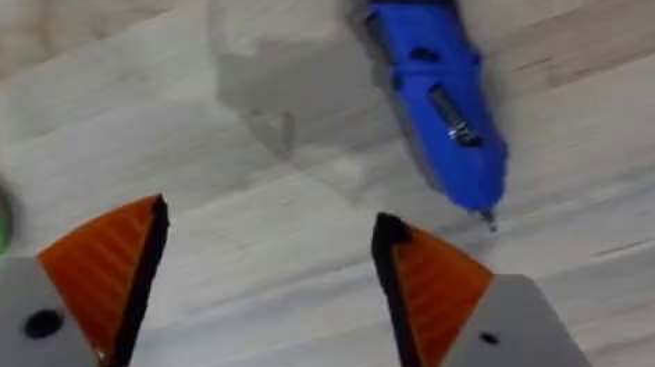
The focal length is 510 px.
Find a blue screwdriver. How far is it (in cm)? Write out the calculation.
Position in the image: (415, 25)
Endpoints: (401, 99), (480, 65)
Size in pixels = sqrt((480 - 401)**2 + (99 - 65)**2) = 86 px
True size ~ 5.0 cm
Distance from the camera = focal length * true size / size in pixels = 510 * 5.0 / 86 = 29.7 cm
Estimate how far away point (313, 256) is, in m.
0.400
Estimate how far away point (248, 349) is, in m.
0.438
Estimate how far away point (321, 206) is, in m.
0.384
